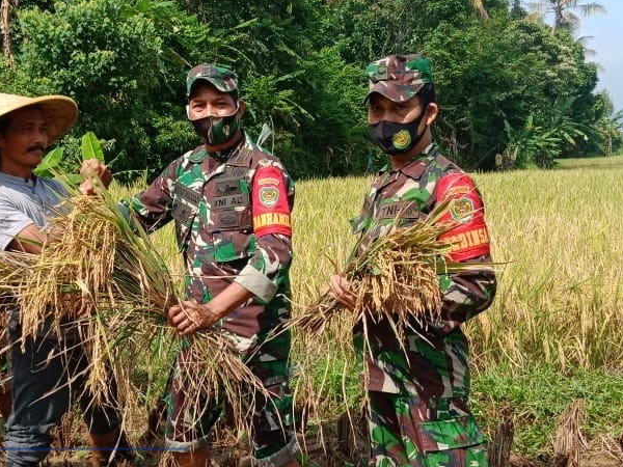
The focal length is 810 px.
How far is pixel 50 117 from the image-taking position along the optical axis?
3.00m

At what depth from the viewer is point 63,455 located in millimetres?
3599

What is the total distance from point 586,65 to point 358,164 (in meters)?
24.3

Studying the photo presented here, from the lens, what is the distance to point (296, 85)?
75.3 ft

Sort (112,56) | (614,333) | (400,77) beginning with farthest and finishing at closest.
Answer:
(112,56), (614,333), (400,77)

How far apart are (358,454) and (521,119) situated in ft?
105

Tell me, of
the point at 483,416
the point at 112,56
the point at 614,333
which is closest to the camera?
the point at 483,416

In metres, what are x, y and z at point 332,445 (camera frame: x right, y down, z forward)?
(0.10, 1.00, 3.82)

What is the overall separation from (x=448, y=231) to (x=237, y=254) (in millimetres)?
861

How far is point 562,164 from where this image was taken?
3677 cm

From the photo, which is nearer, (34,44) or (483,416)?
(483,416)

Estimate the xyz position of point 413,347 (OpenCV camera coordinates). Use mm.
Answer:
(306, 341, 2436)

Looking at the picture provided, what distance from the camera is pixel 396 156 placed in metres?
2.53

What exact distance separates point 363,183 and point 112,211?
1422 centimetres

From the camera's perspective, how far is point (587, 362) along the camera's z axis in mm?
4747

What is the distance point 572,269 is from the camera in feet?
17.7

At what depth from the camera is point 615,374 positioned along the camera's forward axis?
4670 mm

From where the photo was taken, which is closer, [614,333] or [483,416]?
[483,416]

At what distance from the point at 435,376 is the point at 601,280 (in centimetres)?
320

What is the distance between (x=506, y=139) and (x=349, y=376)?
30915 mm

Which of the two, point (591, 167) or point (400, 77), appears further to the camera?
point (591, 167)

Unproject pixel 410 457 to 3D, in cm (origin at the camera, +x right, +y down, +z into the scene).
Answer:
(30, 69, 250)

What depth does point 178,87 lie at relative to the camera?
1896 cm
